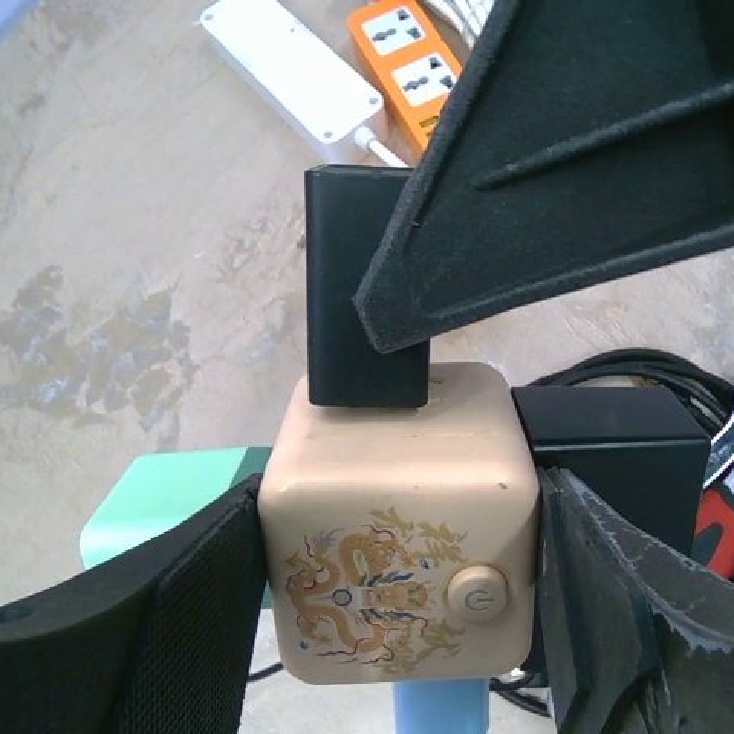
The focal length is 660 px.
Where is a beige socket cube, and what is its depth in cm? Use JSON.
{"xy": [399, 488], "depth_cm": 12.5}
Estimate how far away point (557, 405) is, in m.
0.165
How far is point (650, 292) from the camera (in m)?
0.378
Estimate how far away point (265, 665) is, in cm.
32.9
